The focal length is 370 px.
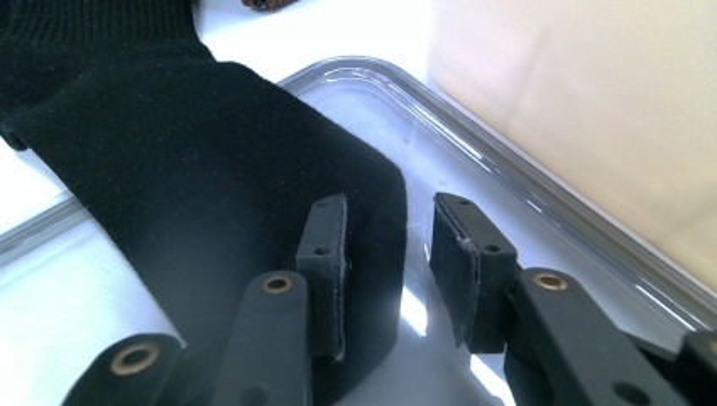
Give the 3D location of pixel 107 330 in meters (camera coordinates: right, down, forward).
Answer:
(-0.072, 0.037, 0.105)

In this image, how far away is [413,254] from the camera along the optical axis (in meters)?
0.100

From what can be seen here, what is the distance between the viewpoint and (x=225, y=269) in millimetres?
98

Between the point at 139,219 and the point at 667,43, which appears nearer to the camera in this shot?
the point at 667,43

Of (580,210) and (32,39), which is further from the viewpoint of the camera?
(32,39)

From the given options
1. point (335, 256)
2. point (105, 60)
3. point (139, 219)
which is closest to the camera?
point (335, 256)

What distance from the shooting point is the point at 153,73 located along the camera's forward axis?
5.71 inches

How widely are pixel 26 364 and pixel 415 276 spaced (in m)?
0.109

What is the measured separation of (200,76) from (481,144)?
112mm

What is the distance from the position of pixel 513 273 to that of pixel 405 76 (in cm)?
10.7

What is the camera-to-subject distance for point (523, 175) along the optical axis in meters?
0.127

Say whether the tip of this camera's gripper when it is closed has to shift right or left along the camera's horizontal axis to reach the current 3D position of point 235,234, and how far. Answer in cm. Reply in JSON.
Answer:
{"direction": "left", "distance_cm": 4.3}

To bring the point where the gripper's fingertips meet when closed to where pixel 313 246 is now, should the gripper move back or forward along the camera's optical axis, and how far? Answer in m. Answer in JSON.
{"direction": "back", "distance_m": 0.039}

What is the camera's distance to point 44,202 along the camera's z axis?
126mm

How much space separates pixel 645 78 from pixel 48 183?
179 mm

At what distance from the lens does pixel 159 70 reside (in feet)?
0.482

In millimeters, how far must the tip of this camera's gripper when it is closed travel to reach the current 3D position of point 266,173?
42

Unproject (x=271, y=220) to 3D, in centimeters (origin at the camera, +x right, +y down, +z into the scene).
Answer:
(-2.5, 0.5, 10.6)

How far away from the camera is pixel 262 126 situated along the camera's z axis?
0.428ft

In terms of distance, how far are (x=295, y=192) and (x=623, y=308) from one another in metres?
0.101

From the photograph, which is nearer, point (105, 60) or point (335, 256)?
point (335, 256)

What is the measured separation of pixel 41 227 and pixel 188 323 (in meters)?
0.075

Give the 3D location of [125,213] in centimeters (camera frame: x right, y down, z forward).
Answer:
(-6.7, 0.3, 10.6)

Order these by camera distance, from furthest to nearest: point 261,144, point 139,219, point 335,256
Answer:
point 261,144 > point 139,219 > point 335,256

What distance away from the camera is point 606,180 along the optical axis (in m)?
0.109

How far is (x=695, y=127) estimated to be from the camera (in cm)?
8.2

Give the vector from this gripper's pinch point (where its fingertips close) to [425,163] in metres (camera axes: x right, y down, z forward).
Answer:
(0.015, -0.021, 0.021)
